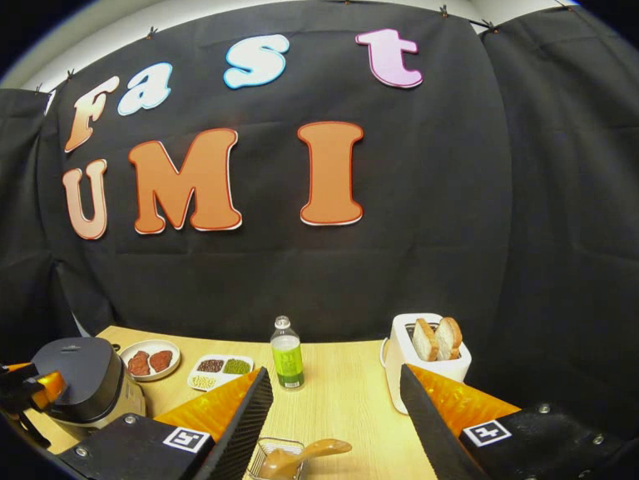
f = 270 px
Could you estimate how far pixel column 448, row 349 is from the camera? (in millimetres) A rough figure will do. About 369mm.
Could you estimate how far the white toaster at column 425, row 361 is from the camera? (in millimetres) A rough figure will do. About 370mm.
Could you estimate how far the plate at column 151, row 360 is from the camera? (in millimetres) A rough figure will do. About 561mm.
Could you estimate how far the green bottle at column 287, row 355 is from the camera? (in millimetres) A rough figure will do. About 479mm.
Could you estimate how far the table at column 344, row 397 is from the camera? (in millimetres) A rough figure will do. About 470mm.
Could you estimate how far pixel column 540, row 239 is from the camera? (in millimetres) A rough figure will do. About 534mm.
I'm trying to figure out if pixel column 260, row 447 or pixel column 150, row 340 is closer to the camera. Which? Pixel column 260, row 447.
